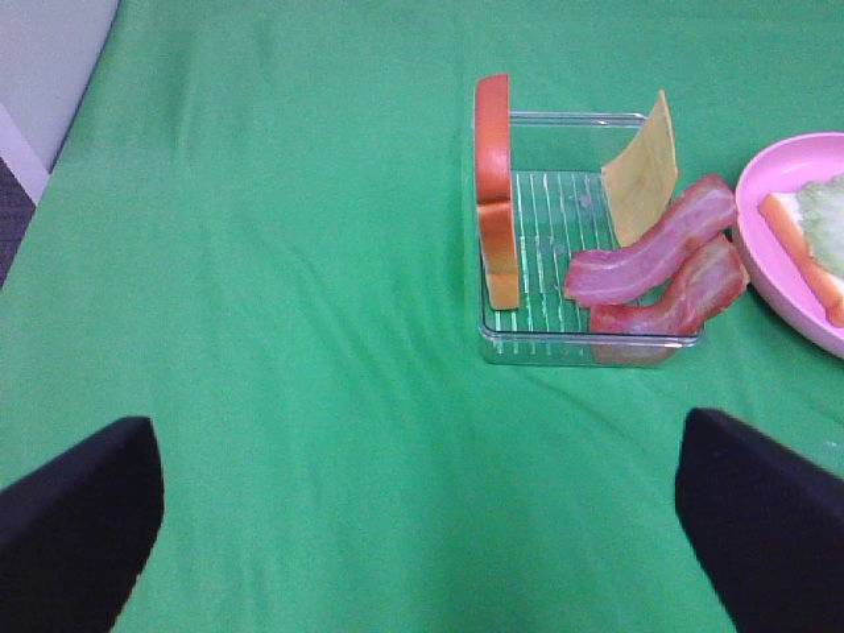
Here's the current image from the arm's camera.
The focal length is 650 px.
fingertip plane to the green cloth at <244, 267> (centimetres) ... 34.4
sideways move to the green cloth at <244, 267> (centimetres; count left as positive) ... 12.1
